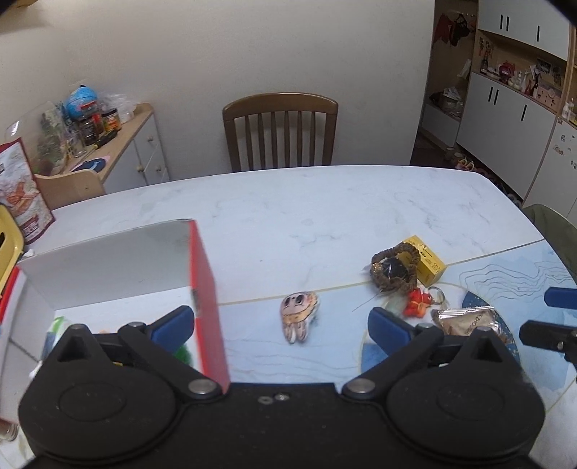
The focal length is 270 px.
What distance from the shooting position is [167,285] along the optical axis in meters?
0.327

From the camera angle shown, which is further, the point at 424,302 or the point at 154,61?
the point at 154,61

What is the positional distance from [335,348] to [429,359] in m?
0.216

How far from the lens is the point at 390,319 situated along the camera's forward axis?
0.116 metres

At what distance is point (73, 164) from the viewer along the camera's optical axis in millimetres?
591

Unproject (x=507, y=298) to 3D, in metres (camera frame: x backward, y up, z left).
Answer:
(-0.307, -0.082, -0.352)

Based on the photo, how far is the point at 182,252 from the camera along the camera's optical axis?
0.295 m

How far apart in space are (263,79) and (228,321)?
98.6cm

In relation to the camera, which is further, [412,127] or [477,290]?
[412,127]

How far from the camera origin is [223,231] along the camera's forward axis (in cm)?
41.6

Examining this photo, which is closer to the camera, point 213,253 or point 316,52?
point 213,253

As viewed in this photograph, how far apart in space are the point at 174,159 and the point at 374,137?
963 mm

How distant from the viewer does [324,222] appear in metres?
0.428

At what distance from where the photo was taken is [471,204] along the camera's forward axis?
47.2cm

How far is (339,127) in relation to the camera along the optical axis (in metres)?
1.143

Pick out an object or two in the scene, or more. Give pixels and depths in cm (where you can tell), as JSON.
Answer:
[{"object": "shiny snack packet", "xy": [469, 321], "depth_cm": 25.9}, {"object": "red-orange keyring toy", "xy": [417, 301]}, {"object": "red box", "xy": [204, 289]}, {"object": "sideboard", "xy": [123, 144], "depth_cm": 64.9}, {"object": "yellow box", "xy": [427, 260], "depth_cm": 32.8}, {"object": "small cartoon-face charm", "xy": [299, 316], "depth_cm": 27.6}]

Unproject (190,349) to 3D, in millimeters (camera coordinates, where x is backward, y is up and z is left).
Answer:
(-274, -116, 104)

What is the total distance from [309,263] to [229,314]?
0.129 metres
